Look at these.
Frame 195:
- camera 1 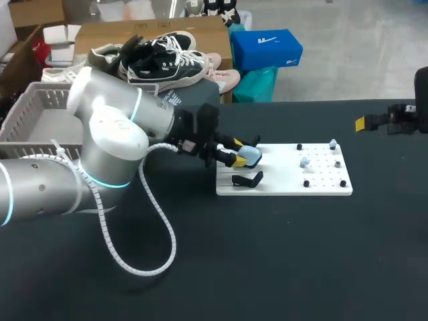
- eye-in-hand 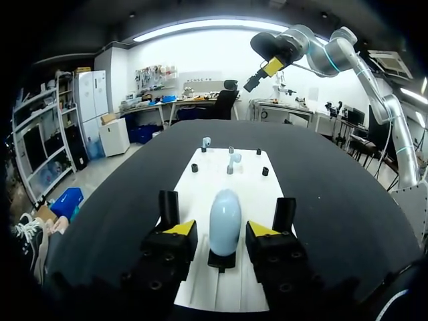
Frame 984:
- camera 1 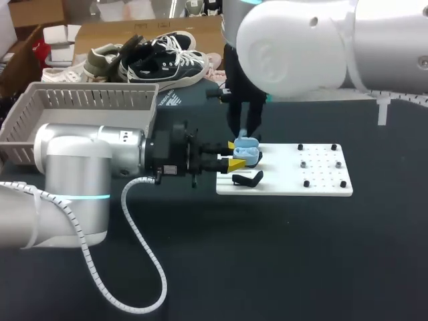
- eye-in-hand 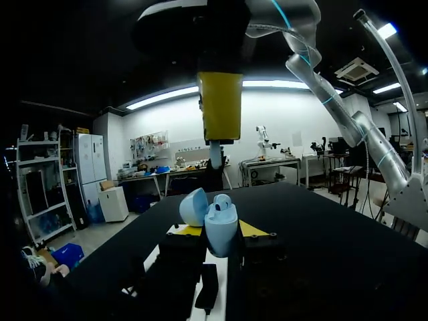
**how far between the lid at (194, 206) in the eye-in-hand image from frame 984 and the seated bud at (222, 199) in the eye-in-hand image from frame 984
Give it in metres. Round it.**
0.02 m

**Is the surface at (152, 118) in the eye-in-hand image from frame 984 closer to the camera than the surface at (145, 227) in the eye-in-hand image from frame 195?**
No

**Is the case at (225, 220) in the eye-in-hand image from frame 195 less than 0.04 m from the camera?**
No

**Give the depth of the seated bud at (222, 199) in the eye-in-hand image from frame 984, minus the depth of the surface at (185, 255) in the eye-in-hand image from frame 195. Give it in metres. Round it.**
0.04 m

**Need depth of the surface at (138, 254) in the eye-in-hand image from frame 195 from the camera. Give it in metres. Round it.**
0.11 m

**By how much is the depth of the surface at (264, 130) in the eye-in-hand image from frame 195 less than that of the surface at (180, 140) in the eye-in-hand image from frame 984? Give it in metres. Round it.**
2.62 m

